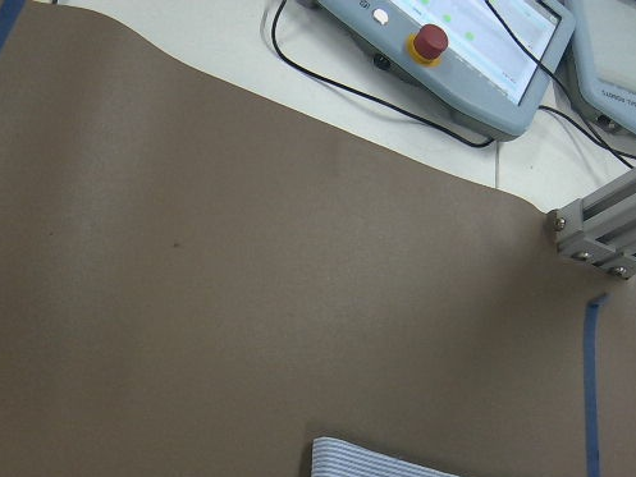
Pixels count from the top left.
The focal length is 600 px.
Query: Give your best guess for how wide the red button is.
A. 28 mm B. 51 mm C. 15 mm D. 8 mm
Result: A
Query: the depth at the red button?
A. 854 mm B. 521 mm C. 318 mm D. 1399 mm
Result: B
